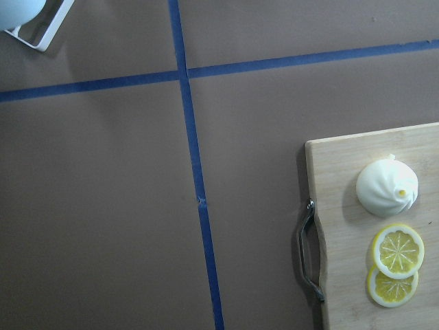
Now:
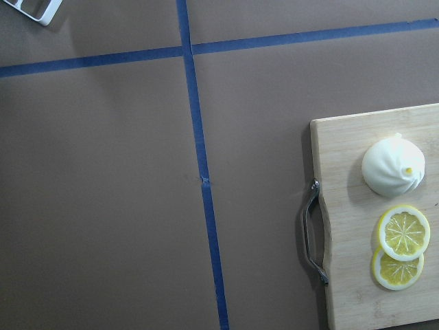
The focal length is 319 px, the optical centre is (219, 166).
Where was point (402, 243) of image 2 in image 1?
[397, 261]
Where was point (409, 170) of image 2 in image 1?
[402, 192]
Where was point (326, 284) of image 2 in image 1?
[322, 301]
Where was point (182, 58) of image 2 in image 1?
[178, 81]
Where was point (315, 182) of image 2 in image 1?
[311, 202]
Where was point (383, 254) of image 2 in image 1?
[378, 272]
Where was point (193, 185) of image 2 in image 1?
[190, 206]
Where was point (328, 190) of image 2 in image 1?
[323, 210]
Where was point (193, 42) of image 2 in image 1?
[188, 67]
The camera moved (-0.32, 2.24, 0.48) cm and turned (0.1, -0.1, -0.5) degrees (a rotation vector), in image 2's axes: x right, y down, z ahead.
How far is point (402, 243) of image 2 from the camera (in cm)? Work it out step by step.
In image 1: (397, 261)
Lens distortion: small
With the camera's turn undone = (397, 261) rotated by (-0.1, 0.1, 0.5) degrees = (397, 263)
Shift in y = 263 - 243 = 20 px
Pixels from centre = 263 - 166 = 97 px
Depth = (focal length · move down - pixels from centre · move ahead) / shift = (319 · 2.24 - 97 · 0.48) / 20 = (714.56 - 46.56) / 20 = 668 / 20 = 33.4 cm
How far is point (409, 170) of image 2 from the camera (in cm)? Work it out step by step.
In image 1: (402, 192)
Lens distortion: small
With the camera's turn undone = (402, 192) rotated by (-0.1, 0.1, 0.5) degrees = (403, 194)
Shift in y = 194 - 170 = 24 px
Pixels from centre = 194 - 166 = 28 px
Depth = (focal length · move down - pixels from centre · move ahead) / shift = (319 · 2.24 - 28 · 0.48) / 24 = (714.56 - 13.44) / 24 = 701.12 / 24 = 29.2 cm
